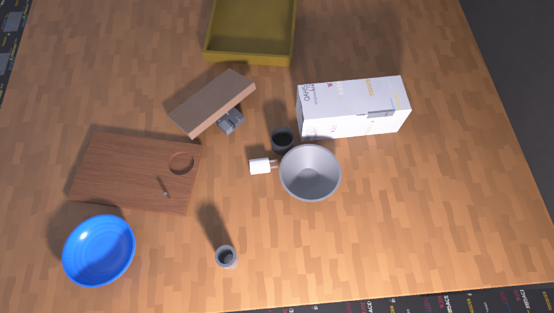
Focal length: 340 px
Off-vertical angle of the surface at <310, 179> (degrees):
90 deg
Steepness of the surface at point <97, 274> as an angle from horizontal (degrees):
28 deg
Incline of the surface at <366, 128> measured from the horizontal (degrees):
90 deg
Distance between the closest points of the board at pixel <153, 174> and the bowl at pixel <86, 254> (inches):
1 inch
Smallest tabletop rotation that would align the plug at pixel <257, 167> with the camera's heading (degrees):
82 deg
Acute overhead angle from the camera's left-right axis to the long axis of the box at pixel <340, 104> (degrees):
7 deg
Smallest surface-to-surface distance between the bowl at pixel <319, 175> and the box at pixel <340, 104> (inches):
1 inch
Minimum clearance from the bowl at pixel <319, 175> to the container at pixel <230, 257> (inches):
5 inches
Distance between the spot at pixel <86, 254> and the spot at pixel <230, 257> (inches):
10 inches
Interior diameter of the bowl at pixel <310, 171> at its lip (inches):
4 inches
